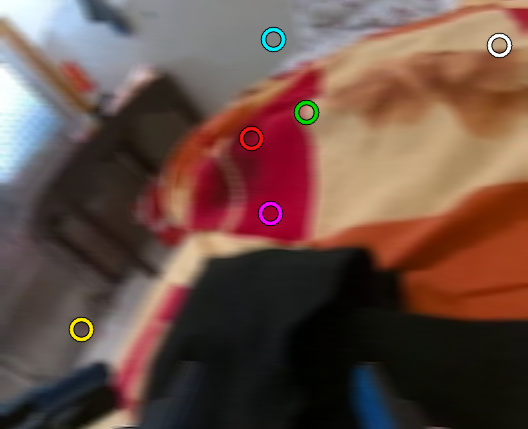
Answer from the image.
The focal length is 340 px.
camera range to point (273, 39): 125.3 cm.
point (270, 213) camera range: 33.7 cm.
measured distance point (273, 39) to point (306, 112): 112.6 cm.
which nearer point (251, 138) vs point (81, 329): Point (251, 138).
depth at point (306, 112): 31.8 cm.
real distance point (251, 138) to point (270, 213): 10.0 cm.
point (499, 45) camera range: 25.0 cm.
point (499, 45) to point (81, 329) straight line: 245.5 cm.
